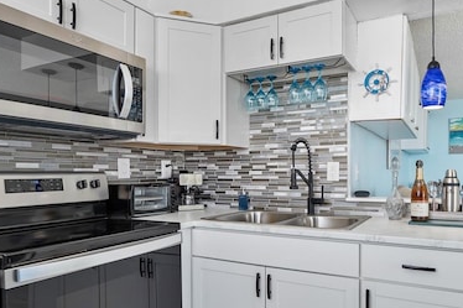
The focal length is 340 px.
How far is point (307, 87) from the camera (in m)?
2.201
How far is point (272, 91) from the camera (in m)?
2.328
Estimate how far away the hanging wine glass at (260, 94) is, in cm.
235.0
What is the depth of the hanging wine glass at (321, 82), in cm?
218.0
